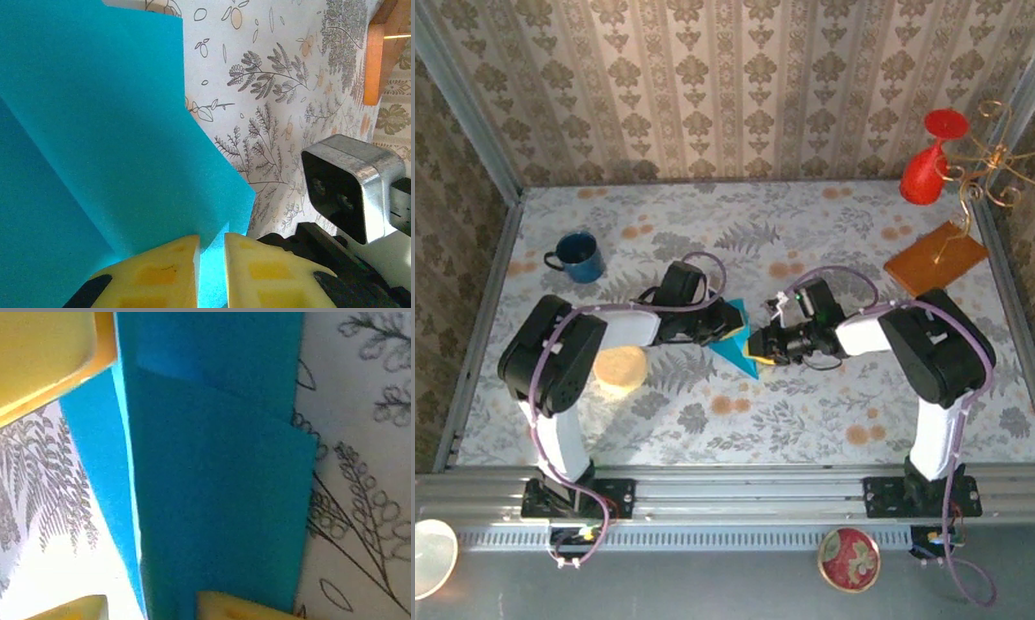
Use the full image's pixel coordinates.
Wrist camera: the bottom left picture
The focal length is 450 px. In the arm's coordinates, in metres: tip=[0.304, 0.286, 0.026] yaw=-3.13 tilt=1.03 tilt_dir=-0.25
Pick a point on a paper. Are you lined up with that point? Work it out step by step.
Paper: pixel (215, 339)
Spot straight below the gripper: (217, 590)
Gap right in the image ~ 0.011 m
Gap up in the image ~ 0.055 m
Image right, in the arm's axes = (cos(yaw), sin(yaw)) = (cos(-3.13), sin(-3.13)) = (-1.000, -0.012)
Image up, in the arm's axes = (-sin(yaw), cos(yaw)) = (0.012, -1.000)
Move = gap right * image right + gap up * image up = 0.011 * (-1.000, -0.012) + 0.055 * (0.012, -1.000) = (-0.010, -0.055) m
Goal = tip + move = (0.304, 0.286) + (-0.010, -0.055) = (0.294, 0.231) m
Distance to move = sqrt((-0.010)**2 + (-0.055)**2) = 0.056 m
Lined up (within 0.02 m)? 0.056 >= 0.02, so no
